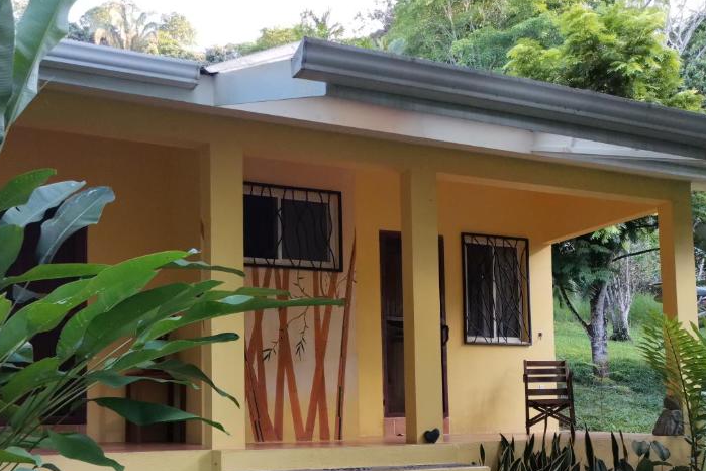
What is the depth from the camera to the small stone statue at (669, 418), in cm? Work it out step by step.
Edges: (667, 395), (667, 436)
Actual span across the line of sight ≈ 34.5 cm
Apparent span = 436 - 395 = 41 px
Focal length ≈ 780 px
Distance = focal length * actual span / apparent span = 780 * 34.5 / 41 = 656.3 cm
